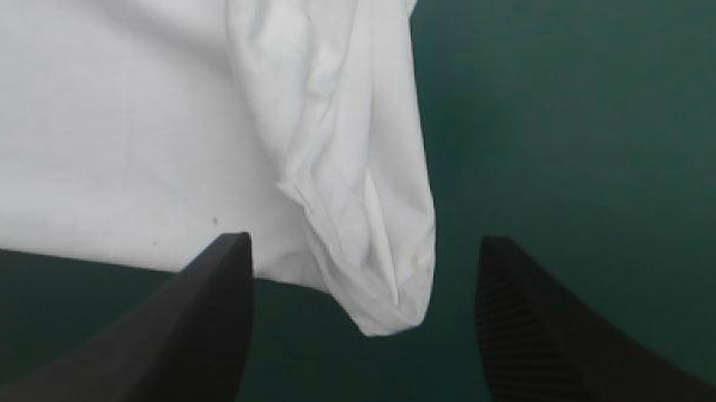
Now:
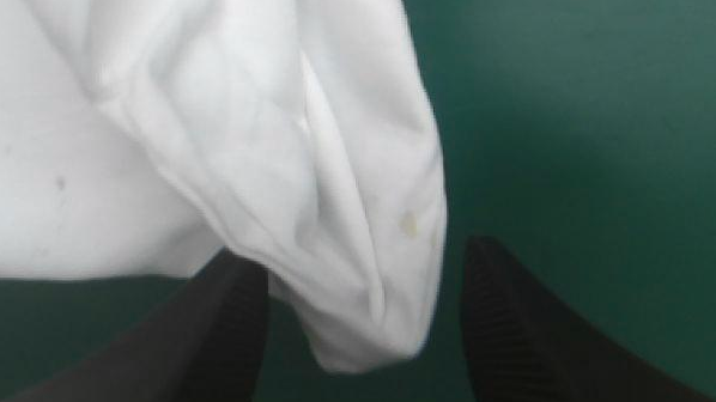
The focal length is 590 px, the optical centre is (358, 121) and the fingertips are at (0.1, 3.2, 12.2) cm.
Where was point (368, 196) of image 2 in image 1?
[394, 245]
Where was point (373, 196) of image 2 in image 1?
[397, 245]
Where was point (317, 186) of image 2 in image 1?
[369, 238]
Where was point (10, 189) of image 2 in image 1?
[183, 220]
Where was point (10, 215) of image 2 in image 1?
[181, 236]
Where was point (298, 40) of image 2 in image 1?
[366, 160]
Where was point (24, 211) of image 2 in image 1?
[190, 234]
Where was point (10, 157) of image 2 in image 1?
[187, 203]
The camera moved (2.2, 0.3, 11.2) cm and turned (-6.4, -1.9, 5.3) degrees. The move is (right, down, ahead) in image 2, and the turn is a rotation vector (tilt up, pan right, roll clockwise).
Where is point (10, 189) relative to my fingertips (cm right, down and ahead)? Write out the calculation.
Same point in image 1: (183, 220)
Lens distortion: small
Without the rotation = (183, 220) rotated by (6.4, 1.9, -5.3) degrees = (213, 167)
Shift in x = 213 - 10 = 203 px
Pixels from centre = 213 - 358 = -145 px
Depth = (focal length · move right - pixels from centre · move ahead) / shift = (590 · 2.2 - (-145) · 11.2) / 203 = (1298 - (-1624)) / 203 = 2922 / 203 = 14.4 cm
Right of the camera = (x - centre x) · depth / focal length = (10 - 358) · 14.4 / 590 = -8.5 cm
Down from the camera = (y - centre y) · depth / focal length = (189 - 121) · 14.4 / 590 = 1.7 cm
Offset = (right, down, depth) - fingertips = (-8.5, 1.7, 14.4) - (0.1, 3.2, 12.2) = (-8.6, -1.5, 2.2) cm
Between the fingers? no
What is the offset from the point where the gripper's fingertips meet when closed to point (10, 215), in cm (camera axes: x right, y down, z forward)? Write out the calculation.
Same point in image 1: (181, 236)
Lens distortion: small
Without the rotation = (181, 236) rotated by (6.4, 1.9, -5.3) degrees = (213, 183)
Shift in x = 213 - 10 = 203 px
Pixels from centre = 213 - 358 = -145 px
Depth = (focal length · move right - pixels from centre · move ahead) / shift = (590 · 2.2 - (-145) · 11.2) / 203 = (1298 - (-1624)) / 203 = 2922 / 203 = 14.4 cm
Right of the camera = (x - centre x) · depth / focal length = (10 - 358) · 14.4 / 590 = -8.5 cm
Down from the camera = (y - centre y) · depth / focal length = (215 - 121) · 14.4 / 590 = 2.3 cm
Offset = (right, down, depth) - fingertips = (-8.5, 2.3, 14.4) - (0.1, 3.2, 12.2) = (-8.6, -0.9, 2.2) cm
Between the fingers? no
